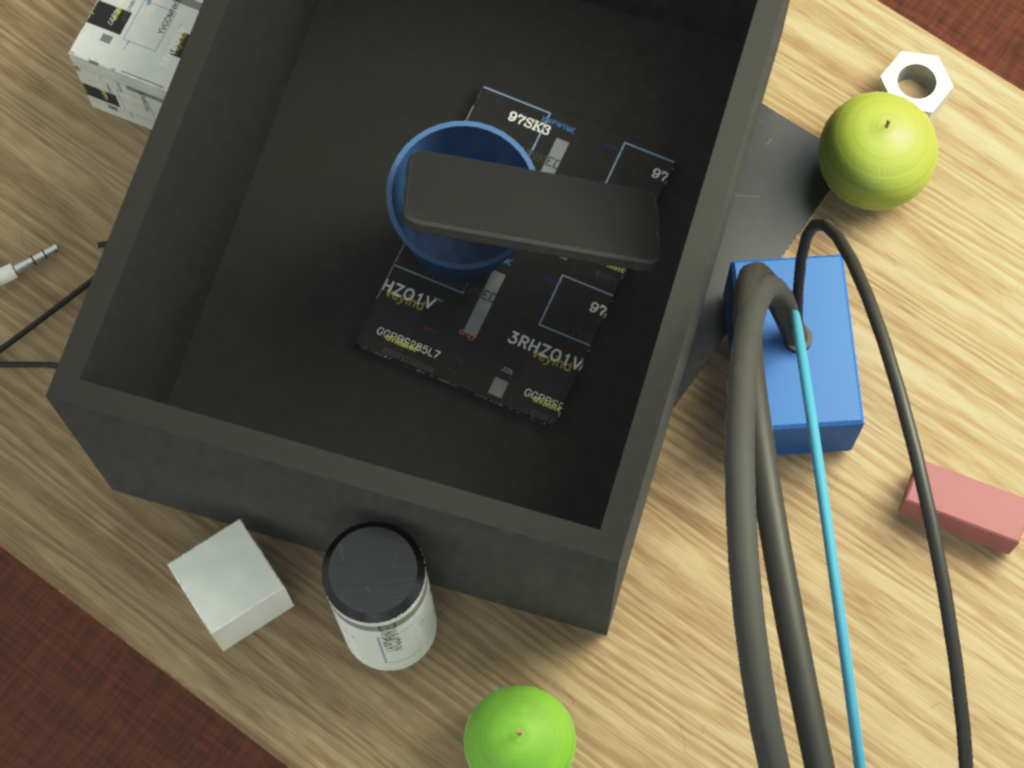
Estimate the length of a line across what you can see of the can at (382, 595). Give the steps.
True size ≈ 5.0 cm
Endpoints: (332, 608), (428, 584)
Size in the image = √((428 − 332)² + (608 − 584)²) = 99 px
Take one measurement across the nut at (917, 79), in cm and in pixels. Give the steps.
True size ≈ 4.0 cm
Endpoints: (890, 65), (948, 96)
Size in the image = √((948 − 890)² + (96 − 65)²) = 66 px
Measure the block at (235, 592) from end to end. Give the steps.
True size ≈ 6.0 cm
Endpoints: (203, 541), (258, 628)
Size in the image = √((258 − 203)² + (628 − 541)²) = 103 px
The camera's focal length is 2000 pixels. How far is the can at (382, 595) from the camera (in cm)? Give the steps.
Distance from the camera = focal length × true size ÷ size in the image = 2000 × 5.0 ÷ 99 = 101.0 cm
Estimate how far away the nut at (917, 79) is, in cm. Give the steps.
Distance from the camera = focal length × true size ÷ size in the image = 2000 × 4.0 ÷ 66 = 121.2 cm
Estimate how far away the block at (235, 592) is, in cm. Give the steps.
Distance from the camera = focal length × true size ÷ size in the image = 2000 × 6.0 ÷ 103 = 116.5 cm
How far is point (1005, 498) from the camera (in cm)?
113.4
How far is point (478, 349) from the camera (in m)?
1.18
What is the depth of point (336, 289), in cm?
120.6
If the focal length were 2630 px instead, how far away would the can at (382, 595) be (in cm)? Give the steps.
Distance from the camera = focal length × true size ÷ size in the image = 2630 × 5.0 ÷ 99 = 132.8 cm
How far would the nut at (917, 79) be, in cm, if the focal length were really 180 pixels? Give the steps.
Distance from the camera = focal length × true size ÷ size in the image = 180 × 4.0 ÷ 66 = 10.9 cm
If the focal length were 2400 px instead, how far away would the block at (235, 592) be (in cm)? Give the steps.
Distance from the camera = focal length × true size ÷ size in the image = 2400 × 6.0 ÷ 103 = 139.8 cm
